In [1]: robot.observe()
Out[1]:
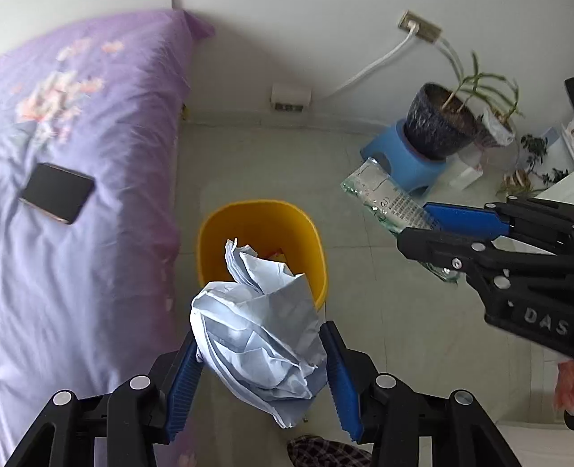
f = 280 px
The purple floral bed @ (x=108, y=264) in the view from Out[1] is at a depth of 28.4 centimetres.
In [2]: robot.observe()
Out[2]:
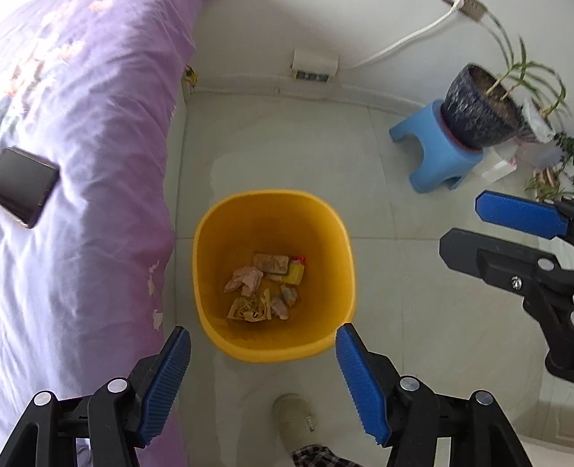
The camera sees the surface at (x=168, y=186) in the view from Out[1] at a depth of 45.4 centimetres.
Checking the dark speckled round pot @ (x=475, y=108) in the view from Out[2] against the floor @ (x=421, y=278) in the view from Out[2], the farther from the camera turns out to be the floor.
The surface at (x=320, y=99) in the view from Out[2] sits 93.4 centimetres from the camera.
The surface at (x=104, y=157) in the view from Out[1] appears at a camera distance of 33.0 centimetres.
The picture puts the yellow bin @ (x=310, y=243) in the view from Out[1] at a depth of 50.9 centimetres.
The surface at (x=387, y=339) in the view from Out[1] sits 82.5 centimetres from the camera.
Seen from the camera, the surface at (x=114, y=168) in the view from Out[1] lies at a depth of 32.9 centimetres.
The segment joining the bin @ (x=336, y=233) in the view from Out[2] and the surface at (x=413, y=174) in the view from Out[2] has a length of 65.3 centimetres.
